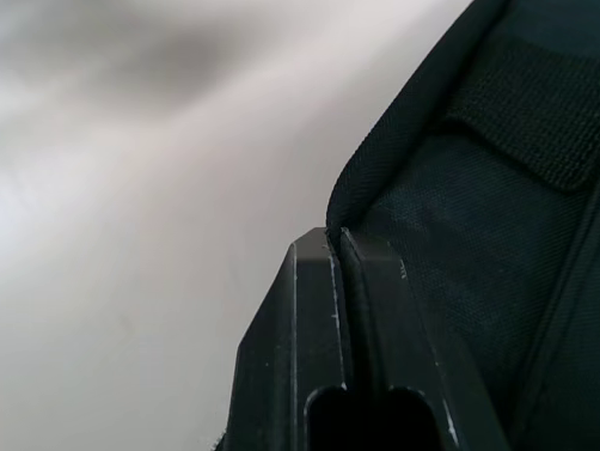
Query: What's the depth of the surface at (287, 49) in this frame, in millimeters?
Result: 183 mm
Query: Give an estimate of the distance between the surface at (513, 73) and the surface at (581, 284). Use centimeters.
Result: 6.2 cm
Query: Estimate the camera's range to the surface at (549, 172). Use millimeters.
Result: 112 mm
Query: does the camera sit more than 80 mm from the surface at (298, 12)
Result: yes
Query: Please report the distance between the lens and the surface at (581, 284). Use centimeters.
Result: 9.7 cm
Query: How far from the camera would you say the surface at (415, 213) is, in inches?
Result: 4.3 in
